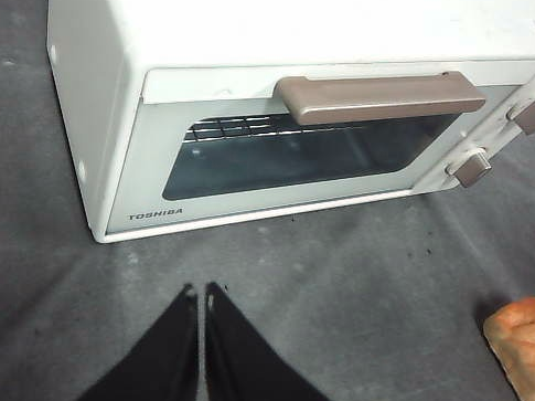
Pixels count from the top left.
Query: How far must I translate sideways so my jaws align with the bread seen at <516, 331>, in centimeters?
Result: Maybe 25.8cm to the right.
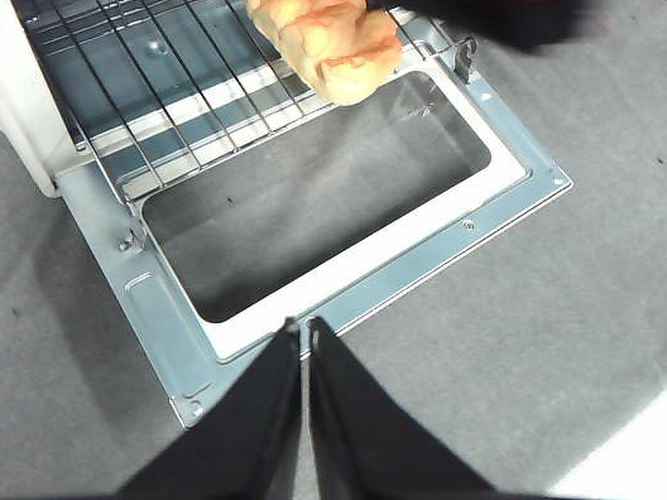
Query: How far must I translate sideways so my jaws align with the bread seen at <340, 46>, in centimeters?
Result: Maybe 1.9cm to the right.
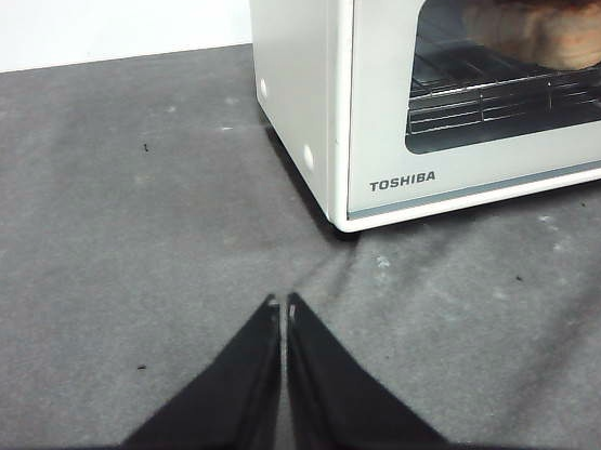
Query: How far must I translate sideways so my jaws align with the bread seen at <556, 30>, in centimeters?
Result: Maybe 16.8cm to the right.
